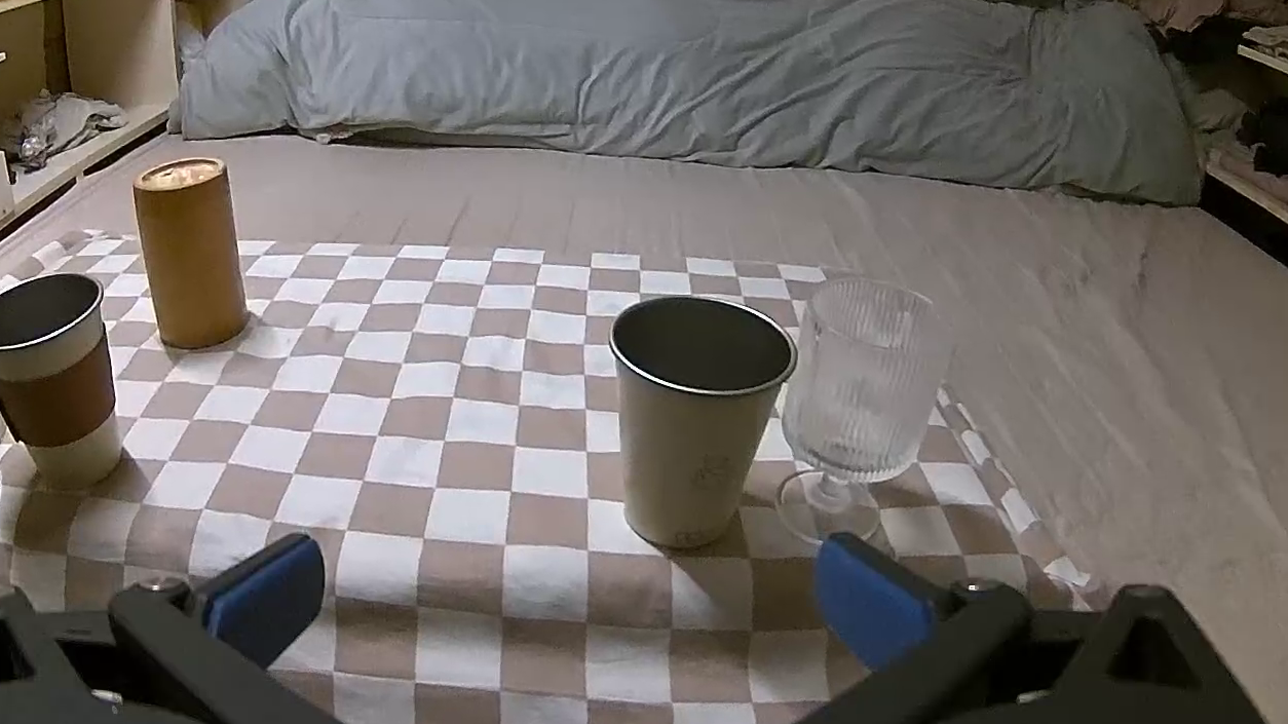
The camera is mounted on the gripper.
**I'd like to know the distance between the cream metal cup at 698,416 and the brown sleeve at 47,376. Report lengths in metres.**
roughly 0.316 metres

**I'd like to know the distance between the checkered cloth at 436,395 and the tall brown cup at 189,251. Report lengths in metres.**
roughly 0.197 metres

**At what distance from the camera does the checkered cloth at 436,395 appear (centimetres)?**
roughly 45.7 centimetres

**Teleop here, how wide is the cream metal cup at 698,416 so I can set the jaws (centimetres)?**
roughly 6.6 centimetres

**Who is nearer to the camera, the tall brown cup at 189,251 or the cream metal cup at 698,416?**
the cream metal cup

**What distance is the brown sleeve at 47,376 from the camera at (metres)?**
roughly 0.315 metres

